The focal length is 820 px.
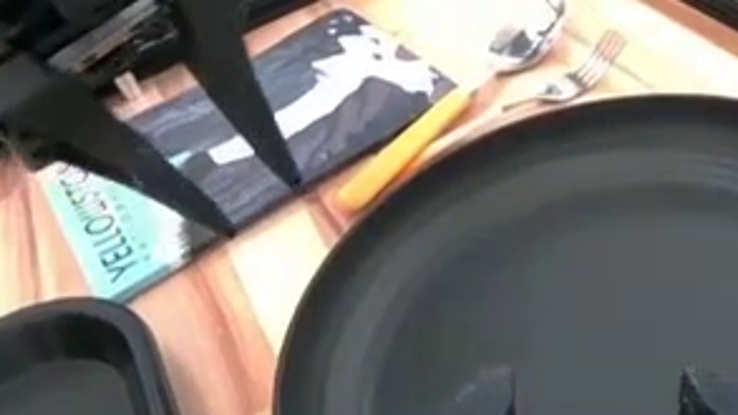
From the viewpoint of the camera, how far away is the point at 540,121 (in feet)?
1.220

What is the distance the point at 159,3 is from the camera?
31.4cm

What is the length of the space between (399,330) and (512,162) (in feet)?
0.310

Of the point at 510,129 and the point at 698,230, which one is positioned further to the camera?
the point at 510,129

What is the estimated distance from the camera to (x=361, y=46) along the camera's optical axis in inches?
20.38

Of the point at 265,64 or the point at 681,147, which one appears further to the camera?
the point at 265,64

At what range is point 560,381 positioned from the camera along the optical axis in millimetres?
297

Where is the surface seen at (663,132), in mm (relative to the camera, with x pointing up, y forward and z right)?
(34, 350, 132)

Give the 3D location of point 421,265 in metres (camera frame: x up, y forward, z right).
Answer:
(-0.026, 0.366, 0.025)

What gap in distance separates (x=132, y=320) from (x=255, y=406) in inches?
2.76

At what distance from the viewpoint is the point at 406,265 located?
14.36 inches

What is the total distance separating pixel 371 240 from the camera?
0.360 metres

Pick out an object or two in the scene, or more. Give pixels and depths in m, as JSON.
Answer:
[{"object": "orange-handled fork", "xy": [585, 76], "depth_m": 0.432}]

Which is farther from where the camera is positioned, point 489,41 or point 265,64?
point 265,64

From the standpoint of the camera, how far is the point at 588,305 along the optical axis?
31.9 cm

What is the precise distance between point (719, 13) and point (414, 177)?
206 millimetres

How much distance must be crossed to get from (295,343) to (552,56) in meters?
0.233

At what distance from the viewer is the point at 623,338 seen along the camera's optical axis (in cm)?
30.1
